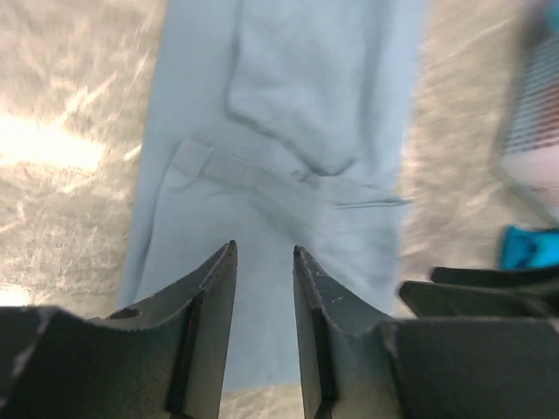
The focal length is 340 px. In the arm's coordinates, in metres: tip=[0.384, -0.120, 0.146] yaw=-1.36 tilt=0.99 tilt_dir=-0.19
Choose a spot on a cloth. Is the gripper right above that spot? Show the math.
Cloth: pixel (218, 182)
Where the gripper would land: (184, 232)
Offset right in the picture: about 0.026 m
Offset up in the picture: about 0.038 m
Picture right, in the arm's axes = (cos(yaw), sin(yaw)) = (cos(-1.36), sin(-1.36)) = (0.209, -0.978)
Picture up, in the arm's axes = (-sin(yaw), cos(yaw)) = (0.978, 0.209)
Move = offset right * picture right + offset up * picture up = 0.026 * (0.209, -0.978) + 0.038 * (0.978, 0.209) = (0.043, -0.017) m
Goal = tip + move = (0.384, -0.120) + (0.043, -0.017) = (0.427, -0.137) m
Length of the move = sqrt(0.043^2 + (-0.017)^2) = 0.046 m
Lined up (within 0.02 m)? 0.046 >= 0.02, so no
